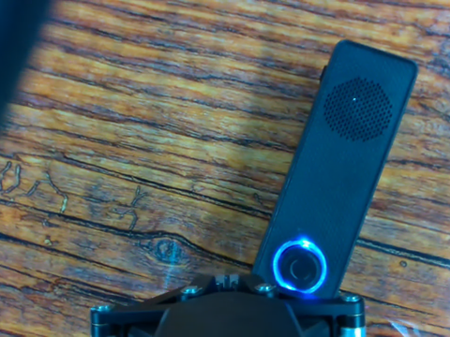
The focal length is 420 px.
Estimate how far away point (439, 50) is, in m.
0.350
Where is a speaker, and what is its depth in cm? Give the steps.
Pixel: (367, 78)
Edges: (293, 157), (375, 186)
Apparent span = sqrt((375 - 293)**2 + (186 - 157)**2) = 87 px
Physical span ~ 5.8 cm
Depth = focal length * physical span / apparent span = 420 * 5.8 / 87 = 28.0 cm
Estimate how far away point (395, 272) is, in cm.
34.7
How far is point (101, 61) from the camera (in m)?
0.347
